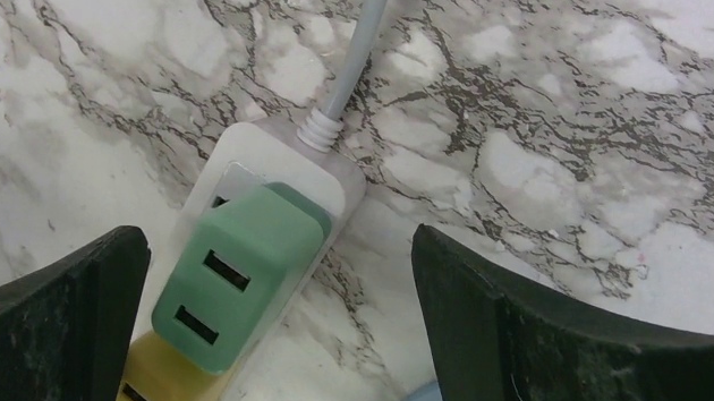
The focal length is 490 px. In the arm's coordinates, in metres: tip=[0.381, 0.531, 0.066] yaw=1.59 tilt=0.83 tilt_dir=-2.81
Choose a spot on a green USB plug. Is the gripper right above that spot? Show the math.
Green USB plug: pixel (260, 235)
Spot straight below the gripper: (276, 237)
Gap right in the picture: about 0.007 m (measured parallel to the ground, though from here the point appears left of the landing spot)
Gap up in the picture: about 0.008 m
Picture right, in the arm's axes = (cos(yaw), sin(yaw)) = (cos(1.59), sin(1.59)) = (-0.019, 1.000)
Picture up, in the arm's axes = (-sin(yaw), cos(yaw)) = (-1.000, -0.019)
Move = gap right * picture right + gap up * picture up = 0.007 * (-0.019, 1.000) + 0.008 * (-1.000, -0.019) = (-0.008, 0.007) m
Target = tip + move = (0.381, 0.531) + (-0.008, 0.007) = (0.373, 0.538) m
Length of the move = sqrt((-0.008)^2 + 0.007^2) = 0.011 m
Lined up (within 0.02 m)? 0.011 < 0.02, so yes
